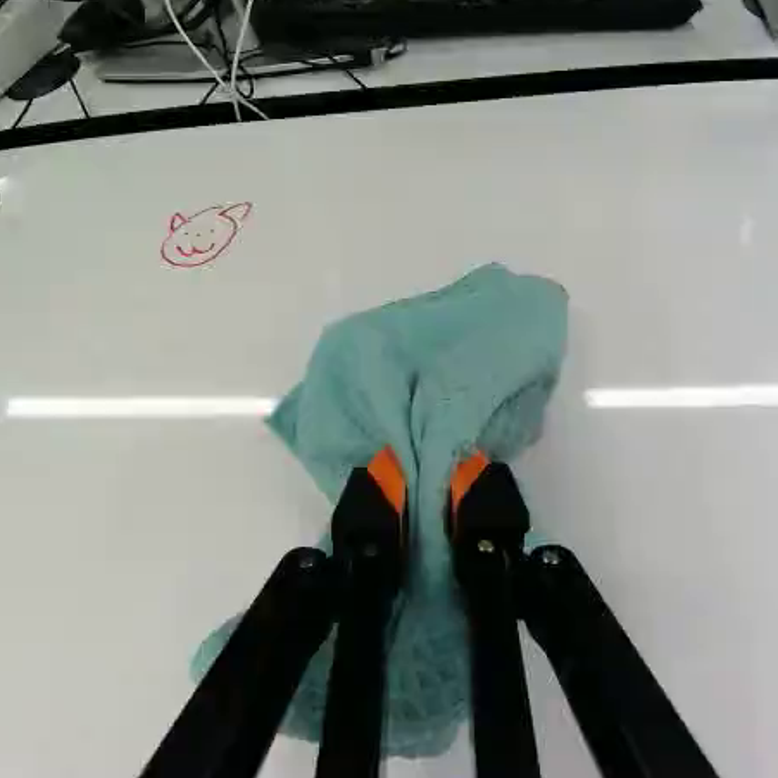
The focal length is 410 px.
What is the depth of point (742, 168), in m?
0.327
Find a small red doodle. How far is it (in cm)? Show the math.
Location: (195, 238)
Endpoints: (162, 244), (239, 230)
Apparent size = sqrt((239 - 162)^2 + (244 - 230)^2) = 78 px
Real size ≈ 6.5 cm
Distance = focal length * real size / apparent size = 410 * 6.5 / 78 = 34.2 cm
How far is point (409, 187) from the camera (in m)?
0.345
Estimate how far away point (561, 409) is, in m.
0.250
